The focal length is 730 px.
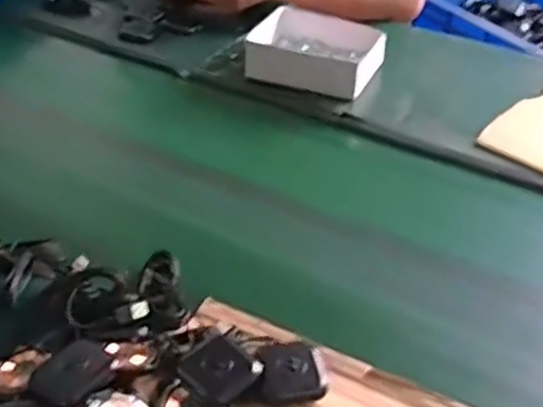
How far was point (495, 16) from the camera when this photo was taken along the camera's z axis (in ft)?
4.842

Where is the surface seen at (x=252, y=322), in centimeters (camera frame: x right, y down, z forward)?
(-1.7, 11.0, 70.2)

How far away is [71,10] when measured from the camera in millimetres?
1222

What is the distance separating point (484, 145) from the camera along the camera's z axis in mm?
925

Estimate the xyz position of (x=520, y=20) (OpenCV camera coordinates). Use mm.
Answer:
(511, -376, 1449)

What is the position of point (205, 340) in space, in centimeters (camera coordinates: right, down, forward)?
(-5.6, 11.7, 64.6)

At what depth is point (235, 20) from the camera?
3.839ft

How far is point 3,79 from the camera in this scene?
1.322 metres

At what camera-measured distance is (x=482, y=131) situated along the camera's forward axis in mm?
939

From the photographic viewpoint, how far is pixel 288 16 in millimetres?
1111

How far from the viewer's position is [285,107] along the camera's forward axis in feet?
3.400

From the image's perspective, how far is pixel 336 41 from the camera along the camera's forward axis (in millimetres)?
1118
